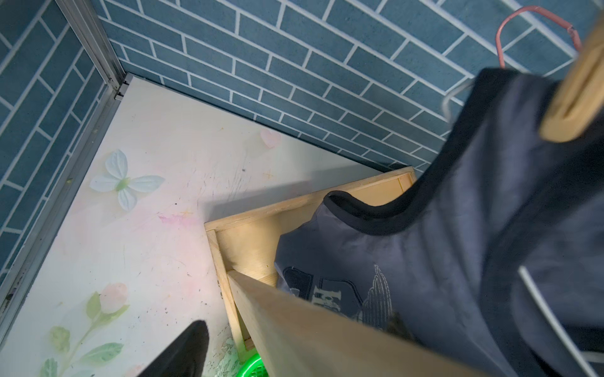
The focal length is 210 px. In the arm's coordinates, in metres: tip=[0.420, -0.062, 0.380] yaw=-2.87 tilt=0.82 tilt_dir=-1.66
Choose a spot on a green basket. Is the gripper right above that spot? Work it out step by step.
Green basket: at (254, 364)
Going straight down, the gripper lands at: (230, 280)
Error right in the picture: about 0.038 m
Error up in the picture: about -0.112 m
Picture right, in the arm's axes = (cos(yaw), sin(yaw)) = (cos(-2.87), sin(-2.87)) = (-0.963, -0.268)
Picture up, in the arm's axes = (-sin(yaw), cos(yaw)) = (0.268, -0.963)
Move = error right * picture right + error up * picture up = 0.038 * (-0.963, -0.268) + (-0.112) * (0.268, -0.963) = (-0.067, 0.098) m
New position = tip + move = (0.420, -0.062) + (-0.067, 0.098) = (0.353, 0.036) m
Length of the move = sqrt((-0.067)^2 + 0.098^2) = 0.119 m
Lined up (within 0.02 m)? 0.119 >= 0.02, so no
